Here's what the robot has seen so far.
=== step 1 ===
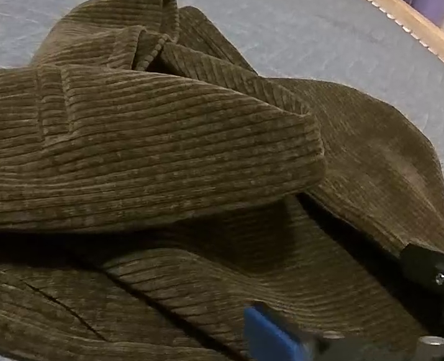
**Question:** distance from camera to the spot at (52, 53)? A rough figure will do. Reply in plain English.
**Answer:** The spot at (52, 53) appears at a camera distance of 0.34 meters.

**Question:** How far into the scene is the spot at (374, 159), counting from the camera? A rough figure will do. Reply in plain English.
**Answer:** The spot at (374, 159) is at a depth of 0.45 meters.

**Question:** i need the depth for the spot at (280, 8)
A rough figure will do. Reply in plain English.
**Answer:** The spot at (280, 8) appears at a camera distance of 0.82 meters.

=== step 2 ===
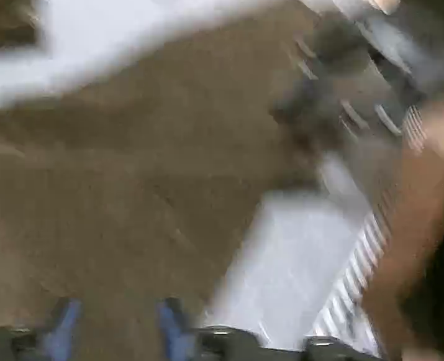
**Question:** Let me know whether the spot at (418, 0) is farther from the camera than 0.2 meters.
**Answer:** Yes.

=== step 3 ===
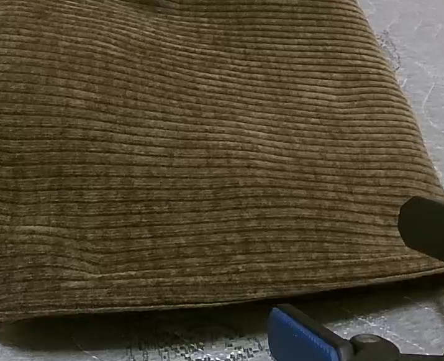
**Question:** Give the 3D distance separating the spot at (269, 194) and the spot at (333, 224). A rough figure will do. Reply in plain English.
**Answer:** A straight line from the spot at (269, 194) to the spot at (333, 224) would be 0.04 meters long.

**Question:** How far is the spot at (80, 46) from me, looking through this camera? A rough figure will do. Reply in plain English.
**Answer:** The z-distance from the camera to the spot at (80, 46) is 0.22 meters.

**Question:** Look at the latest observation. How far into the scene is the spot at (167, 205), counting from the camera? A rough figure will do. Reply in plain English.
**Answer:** Relative to the camera, the spot at (167, 205) sits at a depth of 0.20 meters.

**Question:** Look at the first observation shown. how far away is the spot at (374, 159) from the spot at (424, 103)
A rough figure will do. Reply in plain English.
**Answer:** The straight-line distance between the spot at (424, 103) and the spot at (374, 159) is 0.33 meters.

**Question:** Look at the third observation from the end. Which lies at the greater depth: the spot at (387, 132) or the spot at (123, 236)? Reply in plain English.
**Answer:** Looking at the spot at (387, 132) and the spot at (123, 236), the one further back is the spot at (387, 132).

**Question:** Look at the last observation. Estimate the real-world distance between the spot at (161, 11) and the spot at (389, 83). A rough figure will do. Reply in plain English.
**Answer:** The estimated distance from the spot at (389, 83) to the spot at (161, 11) is 0.16 meters.

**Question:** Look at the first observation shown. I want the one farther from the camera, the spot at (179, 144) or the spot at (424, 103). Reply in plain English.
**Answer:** Of the spot at (179, 144) and the spot at (424, 103), the camera is farther from the spot at (424, 103).

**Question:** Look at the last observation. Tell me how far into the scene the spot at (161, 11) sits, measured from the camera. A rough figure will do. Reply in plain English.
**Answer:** From the look of it, the spot at (161, 11) is 0.28 meters from the camera.

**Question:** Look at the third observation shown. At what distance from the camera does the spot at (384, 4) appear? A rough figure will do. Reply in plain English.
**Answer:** Relative to the camera, the spot at (384, 4) sits at a depth of 0.59 meters.

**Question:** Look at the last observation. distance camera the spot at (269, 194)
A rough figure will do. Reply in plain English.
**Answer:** The spot at (269, 194) has a depth from the camera of 0.22 meters.

